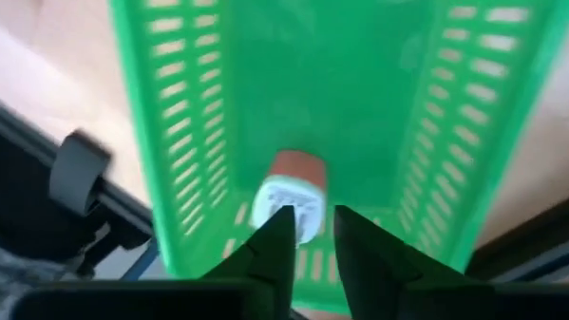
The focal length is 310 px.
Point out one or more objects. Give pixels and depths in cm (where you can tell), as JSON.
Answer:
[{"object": "green tray", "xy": [206, 105], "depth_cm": 13.9}, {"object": "green-white roll", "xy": [284, 203]}]

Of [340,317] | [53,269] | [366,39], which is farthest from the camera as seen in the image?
[53,269]

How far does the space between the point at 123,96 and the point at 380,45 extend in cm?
13.4

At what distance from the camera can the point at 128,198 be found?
206 millimetres

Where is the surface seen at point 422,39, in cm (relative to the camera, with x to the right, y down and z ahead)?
(5.8, -5.1, 13.1)

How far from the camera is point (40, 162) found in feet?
0.658

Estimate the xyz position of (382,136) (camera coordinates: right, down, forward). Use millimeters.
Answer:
(49, -12, 155)

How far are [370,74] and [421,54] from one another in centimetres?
2.2

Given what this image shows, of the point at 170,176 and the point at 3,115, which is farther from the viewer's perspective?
the point at 3,115

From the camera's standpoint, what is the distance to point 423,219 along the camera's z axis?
14.3 centimetres

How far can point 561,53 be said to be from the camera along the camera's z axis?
0.409 feet

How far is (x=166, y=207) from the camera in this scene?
0.124 metres

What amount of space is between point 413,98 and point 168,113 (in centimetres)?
10.7

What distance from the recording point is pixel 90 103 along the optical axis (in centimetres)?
17.3

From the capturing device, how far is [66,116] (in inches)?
7.08

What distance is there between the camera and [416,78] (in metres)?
0.139

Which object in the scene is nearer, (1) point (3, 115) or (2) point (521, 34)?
(2) point (521, 34)
